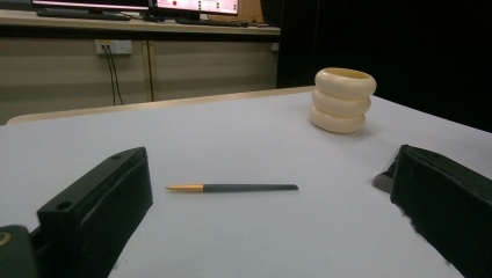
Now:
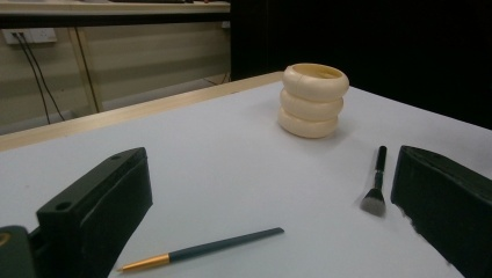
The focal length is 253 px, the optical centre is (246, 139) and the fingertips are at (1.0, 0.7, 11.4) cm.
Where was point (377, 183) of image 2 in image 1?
[392, 168]
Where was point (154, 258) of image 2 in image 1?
[193, 185]
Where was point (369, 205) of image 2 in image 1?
[379, 181]
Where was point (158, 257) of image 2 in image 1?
[196, 185]
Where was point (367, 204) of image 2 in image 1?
[378, 181]
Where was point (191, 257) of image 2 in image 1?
[219, 192]
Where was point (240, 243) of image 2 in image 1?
[260, 190]
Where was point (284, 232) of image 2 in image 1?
[298, 189]
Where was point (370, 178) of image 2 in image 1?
[387, 167]
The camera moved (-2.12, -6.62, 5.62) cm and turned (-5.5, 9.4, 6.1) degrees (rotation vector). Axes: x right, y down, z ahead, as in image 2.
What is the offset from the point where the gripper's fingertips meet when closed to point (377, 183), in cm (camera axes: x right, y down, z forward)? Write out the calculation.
Same point in image 1: (392, 168)
Lens distortion: small
Without the rotation = (392, 168) rotated by (5.5, -9.4, -6.1) degrees = (341, 130)
Parallax in y = 130 − 183 = -53 px
Pixels from centre = 130 − 139 = -9 px
Depth = (focal length × move down − pixels from centre × move ahead) / parallax = (253 × (-6.62) − (-9) × 5.62) / (-53) = (-1674.86 − (-50.58)) / (-53) = -1624.28 / (-53) = 30.6 cm
Right of the camera ≈ 16.1 cm
Down from the camera ≈ 5.4 cm
From the fingertips = (right, down, depth) − fingertips = (16.1, 5.4, 30.6) − (1.0, 0.7, 11.4) = (15.1, 4.7, 19.2) cm
Between the fingers? no
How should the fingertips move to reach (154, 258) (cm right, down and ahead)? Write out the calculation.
Same point in image 1: (193, 185)
Lens distortion: small
Without the rotation = (193, 185) rotated by (5.5, -9.4, -6.1) degrees = (153, 170)
Parallax in y = 170 − 258 = -88 px
Pixels from centre = 170 − 139 = 31 px
Depth = (focal length × move down − pixels from centre × move ahead) / parallax = (253 × (-6.62) − 31 × 5.62) / (-88) = (-1674.86 − 174.22) / (-88) = -1849.08 / (-88) = 21.0 cm
Right of the camera ≈ -7.6 cm
Down from the camera ≈ 10.0 cm
From the fingertips = (right, down, depth) − fingertips = (-7.6, 10.0, 21.0) − (1.0, 0.7, 11.4) = (-8.6, 9.3, 9.6) cm
Between the fingers? no
